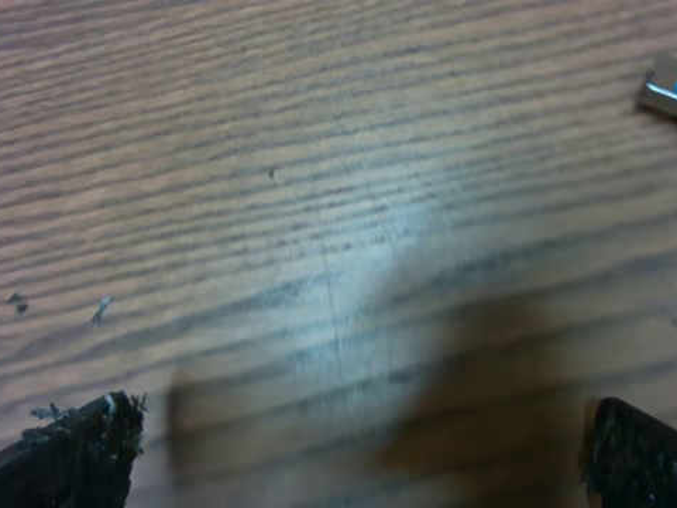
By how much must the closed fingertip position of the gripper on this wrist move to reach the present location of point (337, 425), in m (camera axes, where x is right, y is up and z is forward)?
(-0.007, -0.006, 0.013)

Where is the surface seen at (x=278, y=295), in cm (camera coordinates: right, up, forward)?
(-1.4, -1.0, 11.4)

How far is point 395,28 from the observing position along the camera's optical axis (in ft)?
0.384

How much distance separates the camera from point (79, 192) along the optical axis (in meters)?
0.127

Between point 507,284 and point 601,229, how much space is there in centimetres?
2.5

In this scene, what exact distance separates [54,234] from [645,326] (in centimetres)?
14.9

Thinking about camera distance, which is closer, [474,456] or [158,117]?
[474,456]

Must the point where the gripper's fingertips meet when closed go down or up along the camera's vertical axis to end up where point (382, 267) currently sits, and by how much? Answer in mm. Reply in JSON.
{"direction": "up", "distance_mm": 31}

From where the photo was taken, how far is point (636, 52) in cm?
10.5

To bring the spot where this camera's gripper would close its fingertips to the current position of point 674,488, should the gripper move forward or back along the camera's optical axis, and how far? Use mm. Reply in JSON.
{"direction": "back", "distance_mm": 28}

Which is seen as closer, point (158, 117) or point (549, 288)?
point (549, 288)

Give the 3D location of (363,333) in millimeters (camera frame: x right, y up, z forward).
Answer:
(6, -19, 109)

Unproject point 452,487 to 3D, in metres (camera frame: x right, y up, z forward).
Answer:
(0.026, -0.053, 0.101)

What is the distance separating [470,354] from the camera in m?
0.104

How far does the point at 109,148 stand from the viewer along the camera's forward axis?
0.127m

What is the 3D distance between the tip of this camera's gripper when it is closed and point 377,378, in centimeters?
1.4

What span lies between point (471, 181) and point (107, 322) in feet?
0.323

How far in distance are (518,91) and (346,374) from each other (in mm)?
81

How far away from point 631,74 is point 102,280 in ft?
0.467

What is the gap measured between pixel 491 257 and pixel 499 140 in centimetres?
2.9

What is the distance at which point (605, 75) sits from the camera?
0.347 ft

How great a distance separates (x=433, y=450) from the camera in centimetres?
10.3

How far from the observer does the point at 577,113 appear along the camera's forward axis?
10.6 cm

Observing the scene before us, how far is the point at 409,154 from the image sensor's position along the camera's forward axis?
4.42 inches
